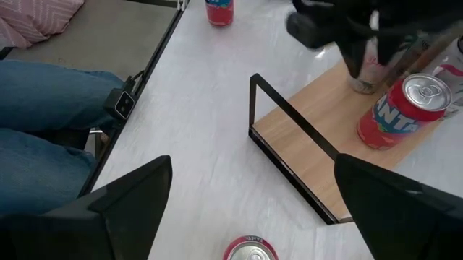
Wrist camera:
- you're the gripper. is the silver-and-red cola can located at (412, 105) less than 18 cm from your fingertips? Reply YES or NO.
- NO
